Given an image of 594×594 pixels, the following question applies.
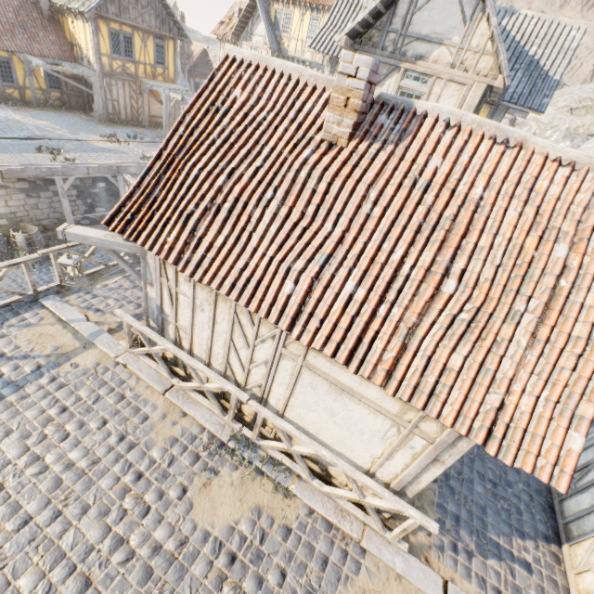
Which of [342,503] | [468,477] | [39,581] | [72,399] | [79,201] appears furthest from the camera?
[79,201]

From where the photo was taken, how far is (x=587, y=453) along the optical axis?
6332mm

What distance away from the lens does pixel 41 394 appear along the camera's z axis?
568 centimetres

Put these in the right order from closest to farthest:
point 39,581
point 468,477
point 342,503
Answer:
point 39,581 → point 342,503 → point 468,477

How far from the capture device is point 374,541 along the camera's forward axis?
5055 mm

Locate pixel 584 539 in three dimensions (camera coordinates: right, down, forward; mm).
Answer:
(5282, 4463, 5461)

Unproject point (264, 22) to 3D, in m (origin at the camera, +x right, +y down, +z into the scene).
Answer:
(-2.35, -20.14, 21.81)

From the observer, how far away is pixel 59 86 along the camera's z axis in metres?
20.8

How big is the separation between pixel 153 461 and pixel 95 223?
15092 mm

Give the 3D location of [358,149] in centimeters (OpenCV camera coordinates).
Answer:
(103, -245, 494)

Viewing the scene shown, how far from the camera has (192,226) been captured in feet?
16.5

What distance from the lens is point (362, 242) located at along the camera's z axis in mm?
4480

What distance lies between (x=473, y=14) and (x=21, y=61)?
25.8m

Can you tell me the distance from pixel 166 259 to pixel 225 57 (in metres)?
4.34

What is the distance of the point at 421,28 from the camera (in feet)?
28.3

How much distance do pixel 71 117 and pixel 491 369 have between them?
91.1 feet

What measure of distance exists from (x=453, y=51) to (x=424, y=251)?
8073 millimetres

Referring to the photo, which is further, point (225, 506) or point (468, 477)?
point (468, 477)

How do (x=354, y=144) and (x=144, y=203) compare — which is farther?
(x=144, y=203)

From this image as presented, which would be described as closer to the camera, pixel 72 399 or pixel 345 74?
pixel 345 74

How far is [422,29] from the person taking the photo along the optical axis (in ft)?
28.3

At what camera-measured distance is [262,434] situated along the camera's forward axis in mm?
6105

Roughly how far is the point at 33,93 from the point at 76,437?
25.6 m
